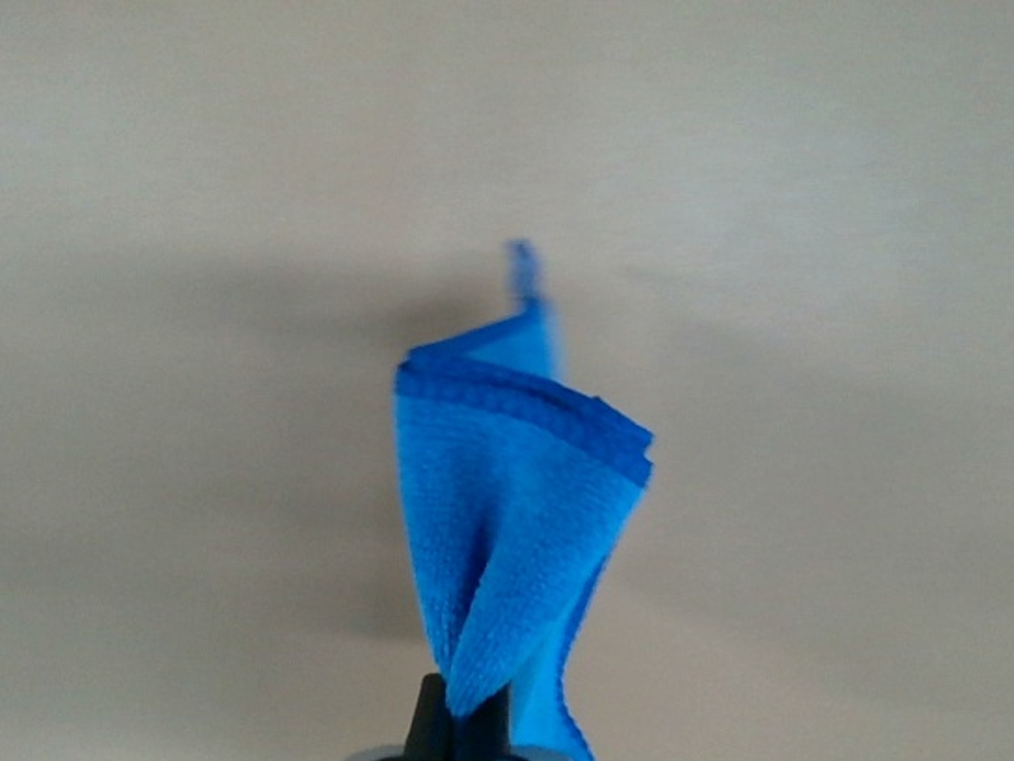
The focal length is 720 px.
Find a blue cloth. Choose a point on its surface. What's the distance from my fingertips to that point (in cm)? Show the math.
Where the fingertips would meet: at (466, 713), depth ≈ 16.4 cm
Blue cloth: at (522, 470), depth ≈ 14.7 cm
Ahead = object depth - fingertip depth = 14.7 - 16.4 = -1.7 cm
Right of the fingertips ≈ 1.3 cm
Down from the fingertips ≈ -5.6 cm
Total distance = √(ahead² + right² + down²) = √((-1.7)² + 1.3² + (-5.6)²) = 6.0 cm
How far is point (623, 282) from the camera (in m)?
0.335
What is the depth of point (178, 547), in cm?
39.1
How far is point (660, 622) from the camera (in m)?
0.377
